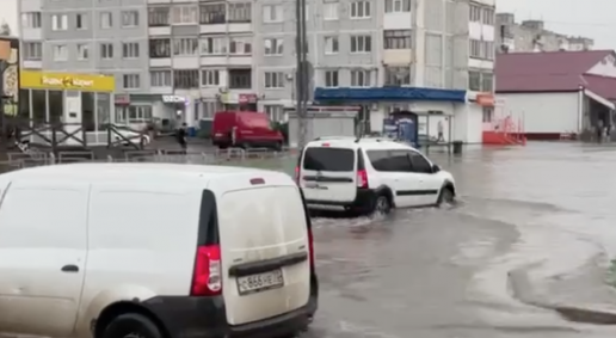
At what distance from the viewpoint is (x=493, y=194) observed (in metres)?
29.6

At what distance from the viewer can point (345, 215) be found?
938 inches

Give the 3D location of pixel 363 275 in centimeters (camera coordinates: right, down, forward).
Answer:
(71, 136, 1474)

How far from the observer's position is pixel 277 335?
30.9 feet

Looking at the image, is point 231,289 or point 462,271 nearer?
point 231,289

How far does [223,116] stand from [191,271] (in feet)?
175

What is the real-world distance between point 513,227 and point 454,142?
47509 mm

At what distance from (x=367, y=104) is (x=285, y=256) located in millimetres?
66651

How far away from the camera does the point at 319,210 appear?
951 inches

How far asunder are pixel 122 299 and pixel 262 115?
177 feet

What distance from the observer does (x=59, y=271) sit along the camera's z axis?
919 cm

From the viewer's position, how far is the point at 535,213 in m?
23.9

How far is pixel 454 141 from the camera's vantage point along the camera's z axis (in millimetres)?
71771

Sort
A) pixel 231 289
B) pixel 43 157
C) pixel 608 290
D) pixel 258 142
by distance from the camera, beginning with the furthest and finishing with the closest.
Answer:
pixel 258 142, pixel 43 157, pixel 608 290, pixel 231 289

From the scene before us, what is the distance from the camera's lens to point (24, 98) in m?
55.5

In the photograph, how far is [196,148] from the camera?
5942 cm

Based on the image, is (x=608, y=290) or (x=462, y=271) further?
(x=462, y=271)

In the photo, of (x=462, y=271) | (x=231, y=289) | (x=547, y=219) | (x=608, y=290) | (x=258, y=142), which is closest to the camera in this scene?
(x=231, y=289)

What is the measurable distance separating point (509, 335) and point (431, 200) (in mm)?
14763

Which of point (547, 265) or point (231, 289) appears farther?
point (547, 265)

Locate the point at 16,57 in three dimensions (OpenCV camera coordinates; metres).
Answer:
(-10.86, -4.13, 44.54)

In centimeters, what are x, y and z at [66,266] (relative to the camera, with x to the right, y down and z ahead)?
(-187, 76, 917)

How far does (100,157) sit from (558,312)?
33.5m
